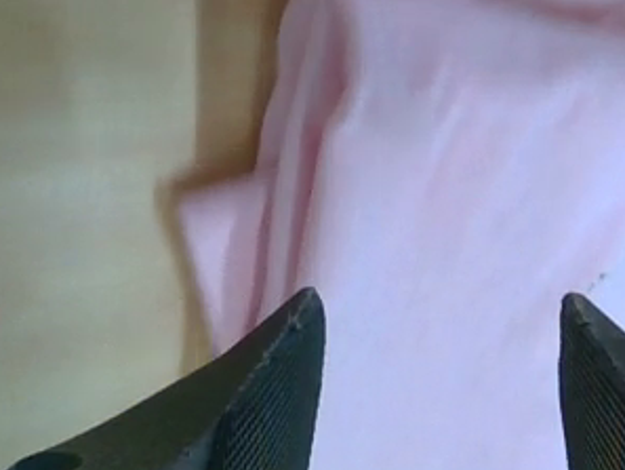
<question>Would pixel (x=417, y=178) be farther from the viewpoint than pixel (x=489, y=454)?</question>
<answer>nope</answer>
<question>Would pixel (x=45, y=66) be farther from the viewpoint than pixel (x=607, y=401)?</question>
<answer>yep</answer>
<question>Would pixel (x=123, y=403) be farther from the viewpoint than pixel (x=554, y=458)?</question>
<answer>nope</answer>
